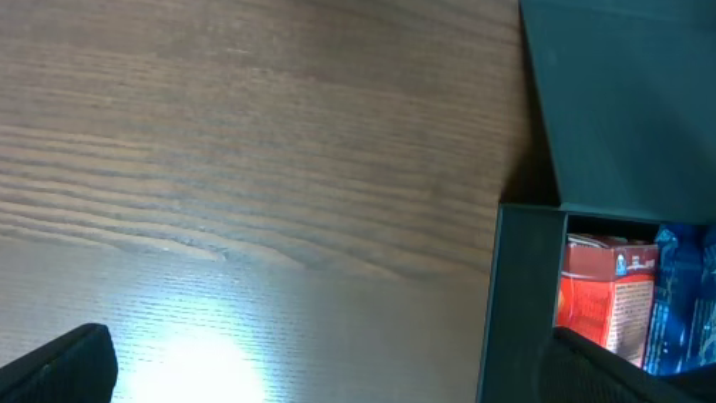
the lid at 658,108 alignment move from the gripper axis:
right: 24.5 cm, down: 2.4 cm
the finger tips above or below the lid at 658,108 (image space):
below
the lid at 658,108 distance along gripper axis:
25.4 cm
